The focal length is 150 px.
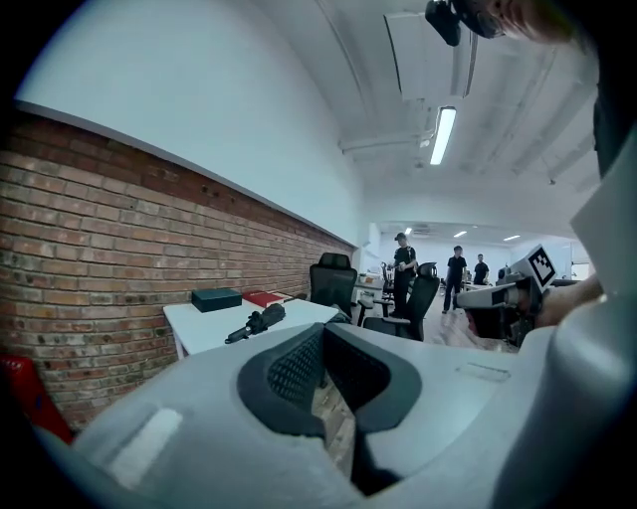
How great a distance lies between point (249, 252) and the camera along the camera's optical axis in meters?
1.009

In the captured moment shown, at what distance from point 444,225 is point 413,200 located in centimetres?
92.5

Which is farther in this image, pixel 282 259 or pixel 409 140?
pixel 409 140

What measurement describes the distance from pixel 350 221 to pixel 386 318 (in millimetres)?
1923

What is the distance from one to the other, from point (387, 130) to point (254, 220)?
2.481 m

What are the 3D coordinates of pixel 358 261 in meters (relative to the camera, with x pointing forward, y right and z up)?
(3.476, 0.918, -0.220)

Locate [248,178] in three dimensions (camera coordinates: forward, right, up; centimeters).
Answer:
(78.4, -42.2, 44.0)

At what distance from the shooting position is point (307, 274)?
1.752m

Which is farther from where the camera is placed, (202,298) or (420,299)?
(420,299)

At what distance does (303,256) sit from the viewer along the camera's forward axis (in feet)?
5.412

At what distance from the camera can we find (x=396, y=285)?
8.448ft

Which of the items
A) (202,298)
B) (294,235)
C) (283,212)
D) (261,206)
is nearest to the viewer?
(202,298)

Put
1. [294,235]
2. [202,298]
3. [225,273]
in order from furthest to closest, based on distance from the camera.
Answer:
[294,235] > [225,273] > [202,298]

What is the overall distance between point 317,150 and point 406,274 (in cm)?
240.4

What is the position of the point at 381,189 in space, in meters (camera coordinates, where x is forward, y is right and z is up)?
(3.359, 1.508, 1.553)

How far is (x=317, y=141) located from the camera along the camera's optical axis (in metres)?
1.420

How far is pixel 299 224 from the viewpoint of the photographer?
1.528 meters

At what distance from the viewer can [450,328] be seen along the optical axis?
2.108m

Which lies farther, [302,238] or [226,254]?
[302,238]

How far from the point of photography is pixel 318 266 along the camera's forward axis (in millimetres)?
1635

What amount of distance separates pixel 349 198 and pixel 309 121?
1485mm

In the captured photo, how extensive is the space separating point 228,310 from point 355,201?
285.1 centimetres

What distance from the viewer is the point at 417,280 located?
1.494m
